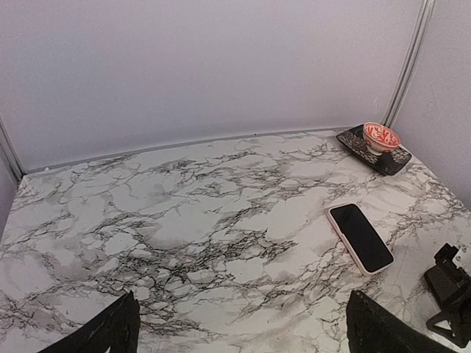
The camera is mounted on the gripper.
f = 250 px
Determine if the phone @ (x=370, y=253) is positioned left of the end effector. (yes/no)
no
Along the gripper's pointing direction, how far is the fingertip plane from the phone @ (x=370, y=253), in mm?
227 millimeters
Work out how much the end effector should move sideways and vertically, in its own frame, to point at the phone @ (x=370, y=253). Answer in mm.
right: 222 millimeters, down: 181 millimeters
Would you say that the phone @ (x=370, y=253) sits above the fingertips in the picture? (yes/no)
yes
